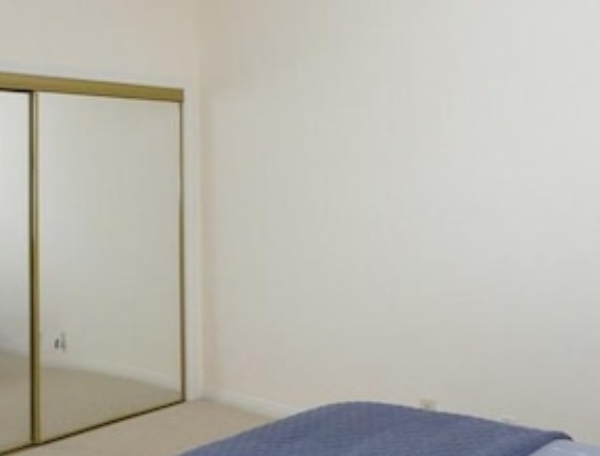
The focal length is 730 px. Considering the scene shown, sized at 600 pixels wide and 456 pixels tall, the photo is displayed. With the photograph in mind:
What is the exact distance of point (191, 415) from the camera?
4.12 m

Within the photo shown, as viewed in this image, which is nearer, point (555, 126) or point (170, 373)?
point (555, 126)

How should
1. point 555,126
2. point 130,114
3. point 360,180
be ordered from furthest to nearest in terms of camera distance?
point 130,114 → point 360,180 → point 555,126

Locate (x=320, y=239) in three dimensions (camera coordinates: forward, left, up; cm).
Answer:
(369, -12, -6)

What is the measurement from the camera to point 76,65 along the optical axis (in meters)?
3.88

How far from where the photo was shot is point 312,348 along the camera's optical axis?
3.76 meters

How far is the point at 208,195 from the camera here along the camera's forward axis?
14.2ft

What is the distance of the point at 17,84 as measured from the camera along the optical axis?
3677mm

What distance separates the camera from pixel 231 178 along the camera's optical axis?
4.18 meters

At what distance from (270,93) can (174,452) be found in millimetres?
1858

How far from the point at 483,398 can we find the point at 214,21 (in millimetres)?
2576

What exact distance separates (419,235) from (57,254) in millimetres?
1829

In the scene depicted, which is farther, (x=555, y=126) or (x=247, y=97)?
(x=247, y=97)

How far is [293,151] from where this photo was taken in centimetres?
383

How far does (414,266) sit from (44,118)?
6.40ft

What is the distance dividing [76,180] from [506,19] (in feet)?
7.48

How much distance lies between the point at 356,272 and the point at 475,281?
2.19 ft

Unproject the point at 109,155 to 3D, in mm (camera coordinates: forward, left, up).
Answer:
(4060, 983, 382)

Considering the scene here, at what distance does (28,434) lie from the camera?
3.78 m

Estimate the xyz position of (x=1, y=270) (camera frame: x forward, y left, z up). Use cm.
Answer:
(373, 140, -20)

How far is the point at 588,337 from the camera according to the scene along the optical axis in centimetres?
270

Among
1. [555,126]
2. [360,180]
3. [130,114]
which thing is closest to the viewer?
[555,126]
